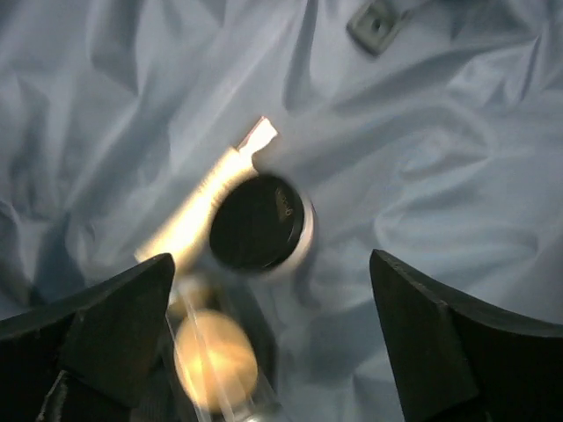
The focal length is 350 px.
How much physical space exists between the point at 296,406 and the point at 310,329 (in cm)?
4.4

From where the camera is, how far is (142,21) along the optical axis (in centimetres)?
24.5

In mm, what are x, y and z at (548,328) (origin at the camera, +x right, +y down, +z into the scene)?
(51, 22, 66)

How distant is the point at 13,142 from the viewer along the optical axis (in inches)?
9.29

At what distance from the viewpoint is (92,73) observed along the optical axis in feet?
0.784

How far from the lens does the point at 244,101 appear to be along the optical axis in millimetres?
235

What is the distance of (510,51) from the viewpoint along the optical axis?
199 millimetres

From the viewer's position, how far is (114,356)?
0.098 m

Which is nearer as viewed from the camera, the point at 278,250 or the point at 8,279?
the point at 278,250

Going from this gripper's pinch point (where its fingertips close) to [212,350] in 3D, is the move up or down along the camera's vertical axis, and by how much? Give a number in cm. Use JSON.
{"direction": "down", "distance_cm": 4.9}

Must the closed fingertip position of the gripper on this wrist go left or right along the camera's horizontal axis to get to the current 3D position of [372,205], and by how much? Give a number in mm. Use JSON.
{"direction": "right", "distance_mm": 58}

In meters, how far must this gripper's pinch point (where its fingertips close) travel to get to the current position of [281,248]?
0.040

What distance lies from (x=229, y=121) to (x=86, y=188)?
0.362ft

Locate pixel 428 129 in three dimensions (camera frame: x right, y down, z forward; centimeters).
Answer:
(8.7, -5.0, 20.6)

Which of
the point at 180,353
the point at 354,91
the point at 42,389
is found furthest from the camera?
the point at 354,91

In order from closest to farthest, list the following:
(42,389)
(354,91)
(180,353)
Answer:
(42,389)
(180,353)
(354,91)

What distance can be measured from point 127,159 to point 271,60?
0.120 meters

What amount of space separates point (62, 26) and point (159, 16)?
0.063 m

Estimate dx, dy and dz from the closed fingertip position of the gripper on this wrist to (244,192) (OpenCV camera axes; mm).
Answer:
(-17, -32, 54)

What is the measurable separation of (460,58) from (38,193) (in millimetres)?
290

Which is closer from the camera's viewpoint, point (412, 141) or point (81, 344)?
point (81, 344)

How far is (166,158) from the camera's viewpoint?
0.773ft

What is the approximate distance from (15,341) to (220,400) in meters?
0.125

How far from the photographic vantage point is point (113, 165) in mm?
240

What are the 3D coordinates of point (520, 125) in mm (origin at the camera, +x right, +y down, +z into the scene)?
(142, -53, 206)

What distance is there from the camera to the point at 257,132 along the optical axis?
0.749 ft

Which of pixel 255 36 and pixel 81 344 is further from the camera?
pixel 255 36
